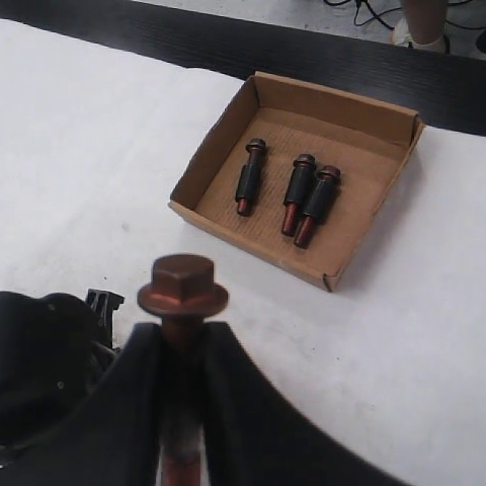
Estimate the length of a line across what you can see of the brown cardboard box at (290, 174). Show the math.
Real size: about 15.7 cm
Edges: (247, 251), (339, 90)
Size in pixels = sqrt((339 - 247)^2 + (251 - 90)^2) = 185 px
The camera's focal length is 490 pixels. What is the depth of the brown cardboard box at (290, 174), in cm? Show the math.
Depth = focal length * real size / size in pixels = 490 * 15.7 / 185 = 41.6 cm
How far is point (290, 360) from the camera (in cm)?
38.1
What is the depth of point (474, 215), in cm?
37.9
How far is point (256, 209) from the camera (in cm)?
44.4
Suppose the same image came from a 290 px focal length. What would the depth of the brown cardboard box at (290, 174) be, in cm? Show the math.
Depth = focal length * real size / size in pixels = 290 * 15.7 / 185 = 24.6 cm
